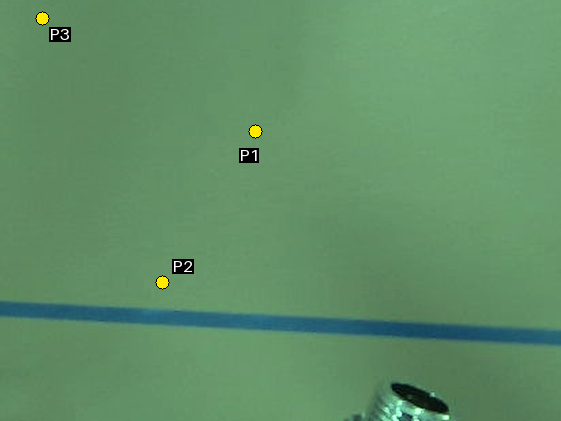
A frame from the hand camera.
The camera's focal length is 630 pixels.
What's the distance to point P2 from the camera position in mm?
387 millimetres
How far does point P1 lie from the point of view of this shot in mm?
366 millimetres
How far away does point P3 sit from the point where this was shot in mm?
375 millimetres
